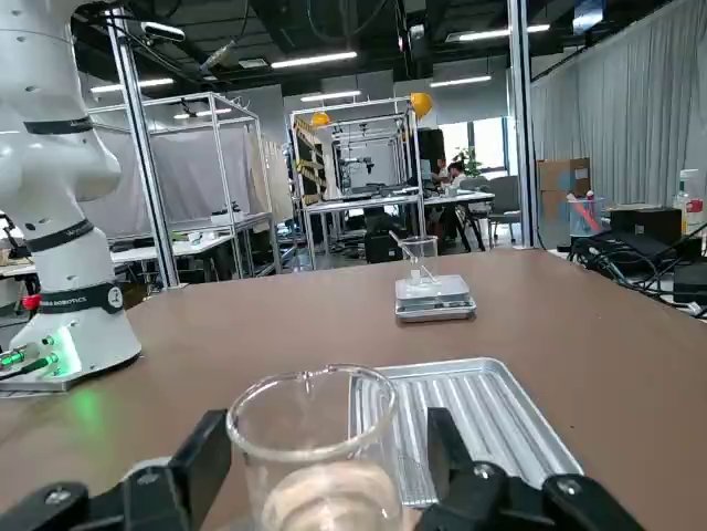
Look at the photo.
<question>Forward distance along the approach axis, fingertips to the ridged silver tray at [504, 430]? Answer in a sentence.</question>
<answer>Moving straight along its axis, the tool tip reaches the level of the ridged silver tray after 25.4 centimetres.</answer>
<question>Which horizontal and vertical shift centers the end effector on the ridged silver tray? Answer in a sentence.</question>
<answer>Aligning the claw with the ridged silver tray in the tool frame takes 15.6 centimetres right and 13.8 centimetres down.</answer>
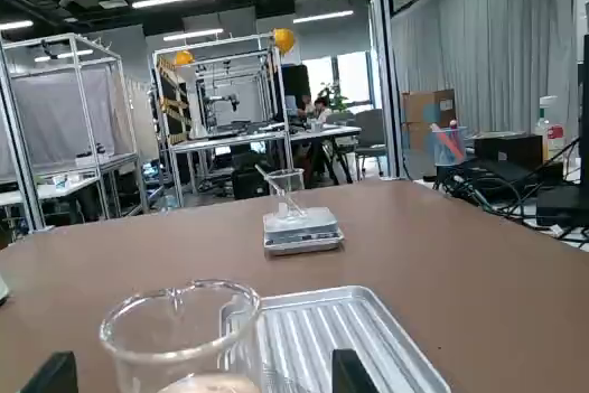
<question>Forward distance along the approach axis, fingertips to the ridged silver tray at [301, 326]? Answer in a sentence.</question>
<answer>Moving straight along its axis, the tool tip reaches the level of the ridged silver tray at [301, 326] after 34.6 centimetres.</answer>
